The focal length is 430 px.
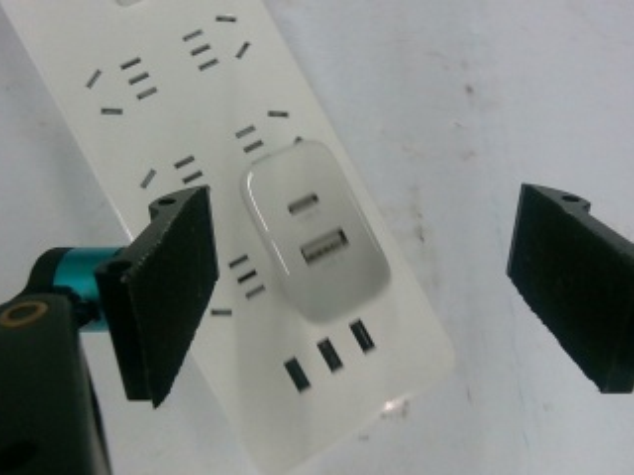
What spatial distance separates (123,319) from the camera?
7.2 centimetres

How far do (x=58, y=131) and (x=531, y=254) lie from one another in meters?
0.188

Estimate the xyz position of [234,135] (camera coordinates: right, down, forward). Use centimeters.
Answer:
(-3.1, -3.8, 16.3)

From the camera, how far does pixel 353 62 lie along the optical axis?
0.659 feet

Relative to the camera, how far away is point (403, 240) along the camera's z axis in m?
0.196

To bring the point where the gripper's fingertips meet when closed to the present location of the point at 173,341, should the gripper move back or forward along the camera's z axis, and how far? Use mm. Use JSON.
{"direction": "back", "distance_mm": 27}

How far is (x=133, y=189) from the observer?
0.158m

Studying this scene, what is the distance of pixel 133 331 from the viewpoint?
7.3cm

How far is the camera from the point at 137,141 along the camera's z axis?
0.159m

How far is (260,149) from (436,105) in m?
0.093

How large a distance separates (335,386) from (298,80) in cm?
11.7

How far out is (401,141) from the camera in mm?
200

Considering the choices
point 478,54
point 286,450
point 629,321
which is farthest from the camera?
point 478,54

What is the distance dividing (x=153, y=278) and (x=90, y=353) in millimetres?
126

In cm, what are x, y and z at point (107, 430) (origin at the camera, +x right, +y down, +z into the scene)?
(-8.6, 7.9, 17.8)

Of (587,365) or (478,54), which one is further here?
(478,54)

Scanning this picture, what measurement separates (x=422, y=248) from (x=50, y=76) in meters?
0.164

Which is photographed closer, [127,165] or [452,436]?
[127,165]

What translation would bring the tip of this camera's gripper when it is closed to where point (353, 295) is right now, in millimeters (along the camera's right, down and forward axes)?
(2, 16, 50)

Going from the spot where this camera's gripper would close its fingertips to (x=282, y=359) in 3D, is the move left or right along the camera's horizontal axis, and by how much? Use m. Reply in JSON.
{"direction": "left", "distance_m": 0.024}

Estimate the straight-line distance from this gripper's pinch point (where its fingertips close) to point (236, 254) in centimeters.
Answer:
6.3

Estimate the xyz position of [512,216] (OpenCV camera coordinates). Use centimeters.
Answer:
(9.3, -1.0, 20.3)

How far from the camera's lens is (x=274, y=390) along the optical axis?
0.516 feet

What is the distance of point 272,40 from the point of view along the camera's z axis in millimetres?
167

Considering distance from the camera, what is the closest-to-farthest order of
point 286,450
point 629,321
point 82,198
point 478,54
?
point 629,321 < point 286,450 < point 82,198 < point 478,54

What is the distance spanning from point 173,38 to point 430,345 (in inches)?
5.99

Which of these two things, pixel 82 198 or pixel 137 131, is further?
pixel 82 198
